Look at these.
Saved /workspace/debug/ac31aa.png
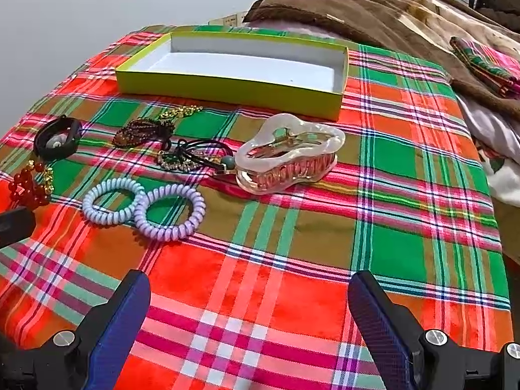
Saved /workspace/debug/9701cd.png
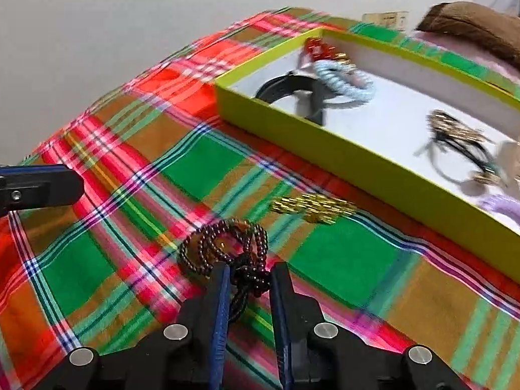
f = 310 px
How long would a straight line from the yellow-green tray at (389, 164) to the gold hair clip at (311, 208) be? roughly 5.0 centimetres
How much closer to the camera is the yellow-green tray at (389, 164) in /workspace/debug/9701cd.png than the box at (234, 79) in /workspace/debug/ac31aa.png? 16.1 centimetres
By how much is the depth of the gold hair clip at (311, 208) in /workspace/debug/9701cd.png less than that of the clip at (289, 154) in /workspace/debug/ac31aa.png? 5.5 centimetres
